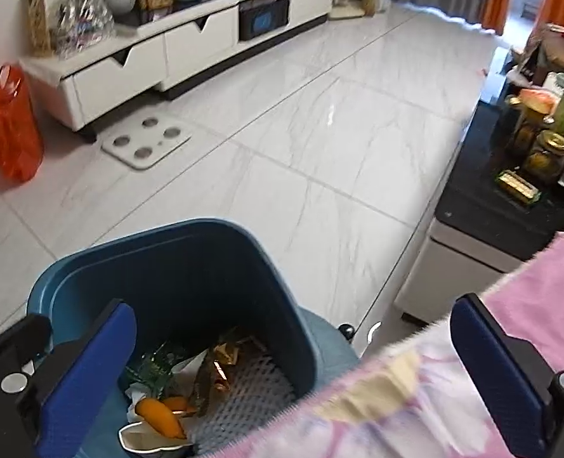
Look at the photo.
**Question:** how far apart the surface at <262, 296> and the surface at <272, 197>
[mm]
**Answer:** 991 mm

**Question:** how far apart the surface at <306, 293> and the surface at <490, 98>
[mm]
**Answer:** 877 mm

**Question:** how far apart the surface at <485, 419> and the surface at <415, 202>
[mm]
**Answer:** 1243 mm

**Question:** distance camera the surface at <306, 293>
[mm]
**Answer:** 1092 mm

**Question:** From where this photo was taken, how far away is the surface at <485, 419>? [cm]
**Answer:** 18.2 cm

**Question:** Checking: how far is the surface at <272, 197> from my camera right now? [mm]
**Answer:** 1332 mm

